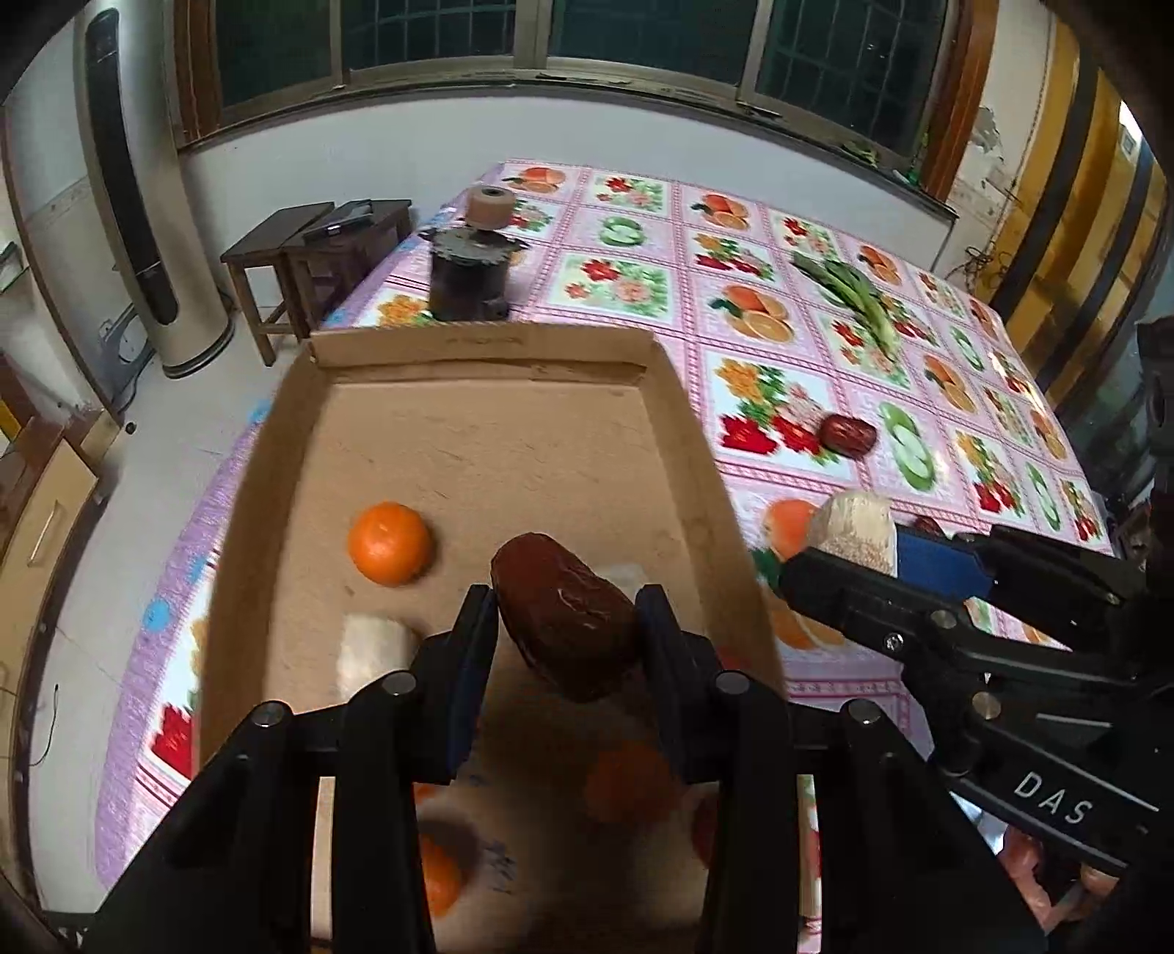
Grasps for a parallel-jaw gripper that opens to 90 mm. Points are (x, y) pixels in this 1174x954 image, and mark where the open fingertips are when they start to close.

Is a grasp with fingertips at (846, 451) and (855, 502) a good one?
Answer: No

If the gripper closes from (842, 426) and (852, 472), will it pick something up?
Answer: Yes

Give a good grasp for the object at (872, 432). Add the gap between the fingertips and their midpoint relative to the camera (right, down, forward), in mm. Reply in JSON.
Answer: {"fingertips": [[792, 407], [886, 484]], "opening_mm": 86, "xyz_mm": [185, -24, 262]}

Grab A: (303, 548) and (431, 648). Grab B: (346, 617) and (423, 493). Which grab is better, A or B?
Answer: B

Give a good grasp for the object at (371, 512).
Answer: [[336, 581], [453, 531]]

